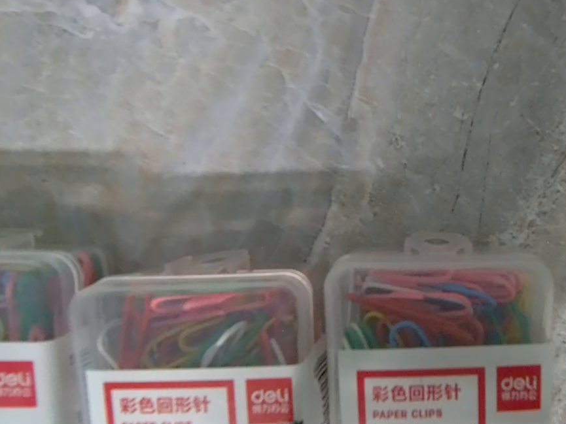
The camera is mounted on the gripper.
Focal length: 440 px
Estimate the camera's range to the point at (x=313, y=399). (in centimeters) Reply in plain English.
The distance between the lens and the point at (x=313, y=399) is 10.4 cm.

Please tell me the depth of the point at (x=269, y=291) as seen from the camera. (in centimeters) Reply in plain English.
The estimated depth of the point at (x=269, y=291) from the camera is 10.8 cm.

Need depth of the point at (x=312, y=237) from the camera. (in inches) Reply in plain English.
In camera coordinates, the point at (x=312, y=237) has a depth of 4.8 in.

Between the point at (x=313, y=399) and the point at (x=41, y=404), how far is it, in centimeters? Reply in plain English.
Taking depth into account, the point at (x=41, y=404) and the point at (x=313, y=399) are 5.9 cm apart.

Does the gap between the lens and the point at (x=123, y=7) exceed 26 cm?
No

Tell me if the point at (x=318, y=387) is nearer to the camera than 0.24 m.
Yes

